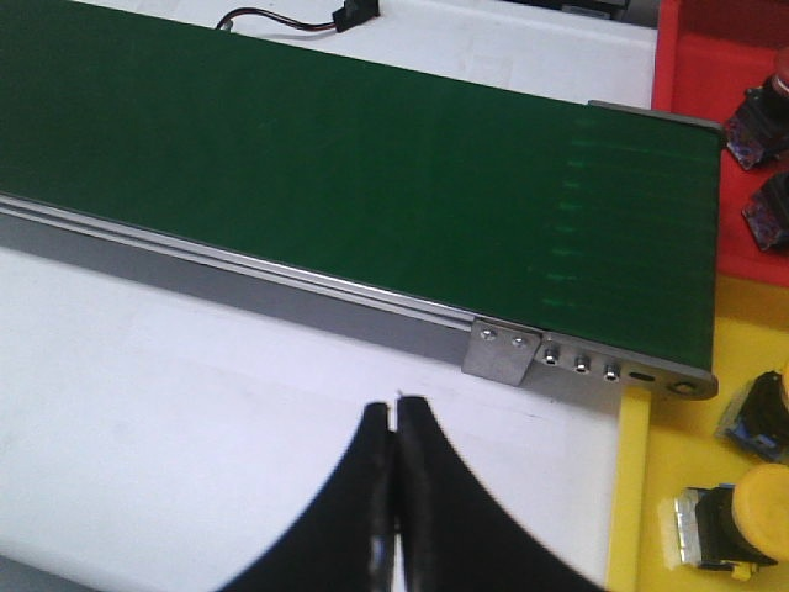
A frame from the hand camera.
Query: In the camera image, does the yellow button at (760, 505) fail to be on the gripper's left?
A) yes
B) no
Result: A) yes
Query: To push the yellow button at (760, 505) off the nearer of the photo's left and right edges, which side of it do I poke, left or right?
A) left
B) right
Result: A) left
